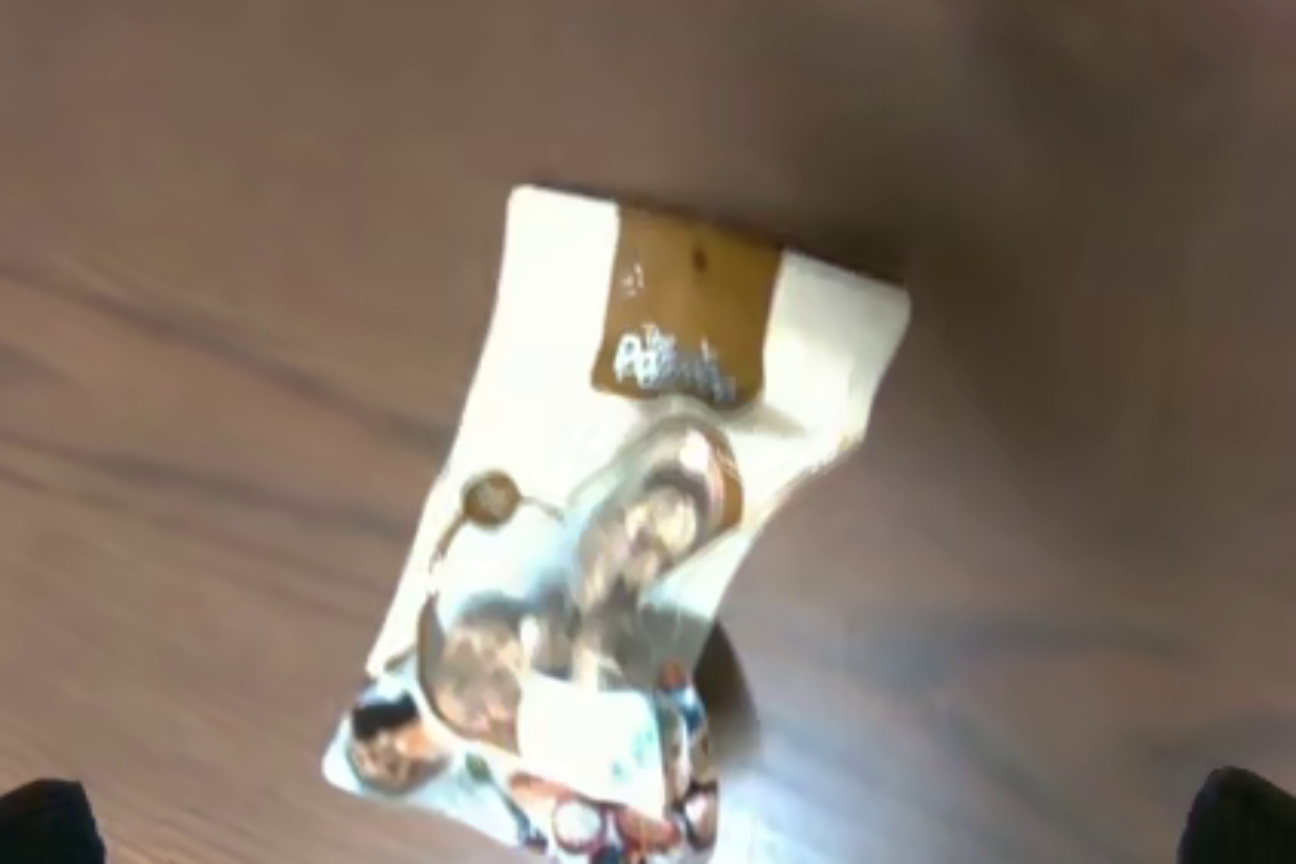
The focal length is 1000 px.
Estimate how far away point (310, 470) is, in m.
0.401
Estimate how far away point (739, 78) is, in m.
0.366
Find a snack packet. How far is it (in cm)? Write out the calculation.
Pixel: (687, 353)
Edges: (514, 843), (718, 230)
Size in the image = √((718 − 514)² + (843 − 230)²) = 646 px
True size ≈ 21.9 cm
Depth = focal length × true size ÷ size in the image = 1000 × 21.9 ÷ 646 = 33.9 cm
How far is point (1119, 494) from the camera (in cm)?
32.5
